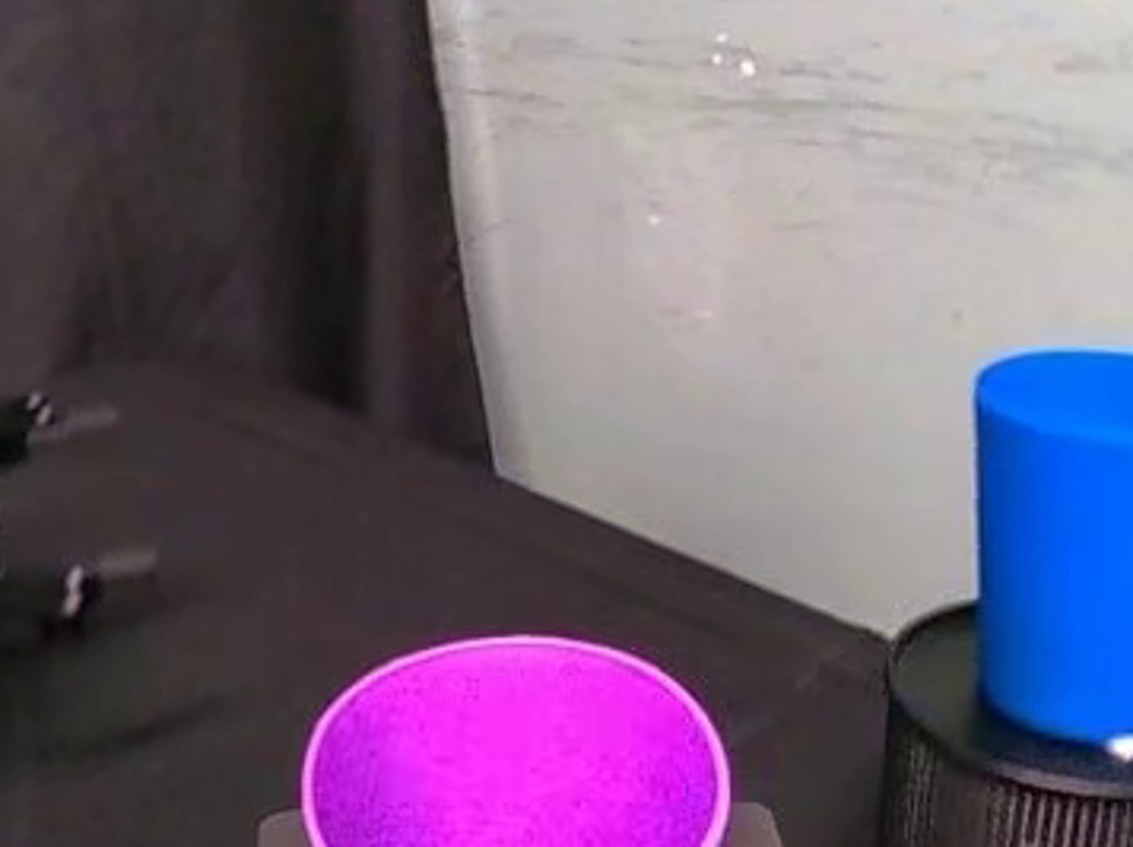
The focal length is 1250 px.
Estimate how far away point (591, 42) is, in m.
0.92
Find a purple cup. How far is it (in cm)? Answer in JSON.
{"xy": [515, 797], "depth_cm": 17.3}
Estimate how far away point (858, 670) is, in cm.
49.2
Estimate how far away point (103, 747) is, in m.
0.48
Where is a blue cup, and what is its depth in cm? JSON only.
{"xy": [1115, 455], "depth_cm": 25.8}
